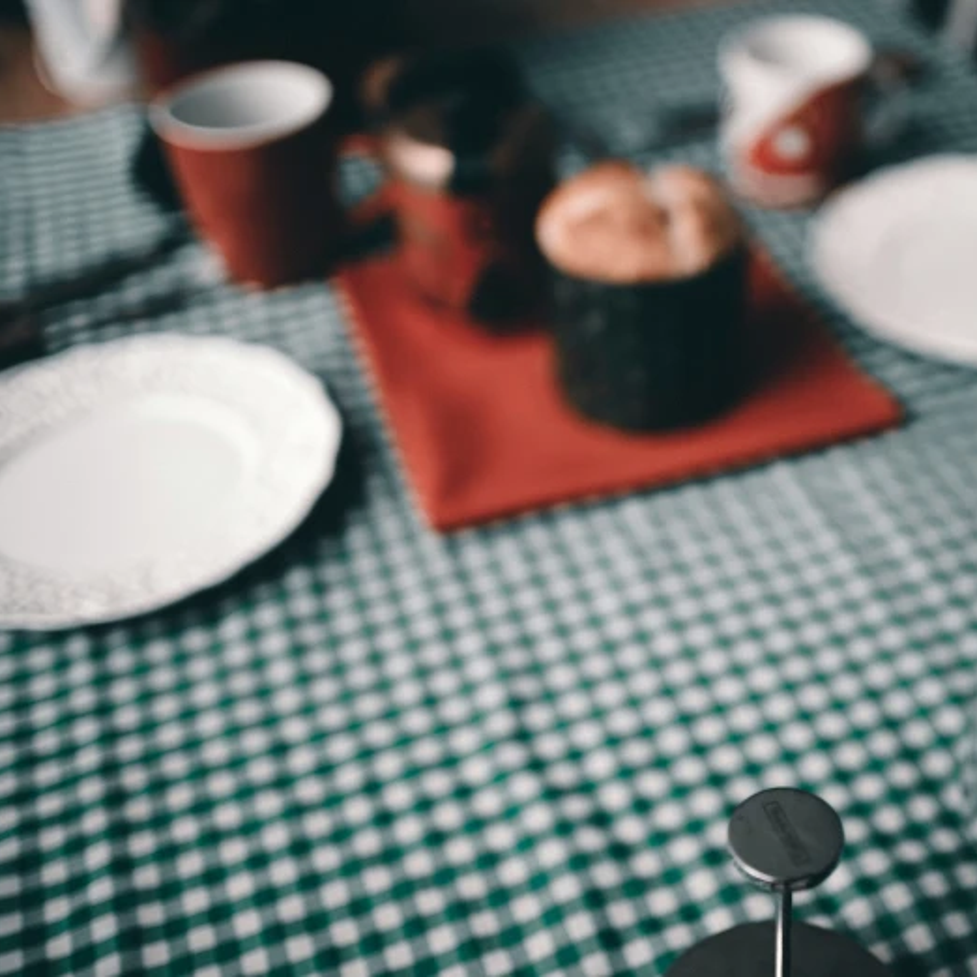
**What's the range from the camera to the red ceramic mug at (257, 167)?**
0.930 m

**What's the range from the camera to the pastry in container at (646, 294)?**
0.829 m

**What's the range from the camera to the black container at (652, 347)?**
0.851 m

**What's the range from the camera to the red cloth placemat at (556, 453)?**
0.883 m

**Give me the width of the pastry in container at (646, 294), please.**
0.138 m

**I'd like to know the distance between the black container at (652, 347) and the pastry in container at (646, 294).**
0.033 m

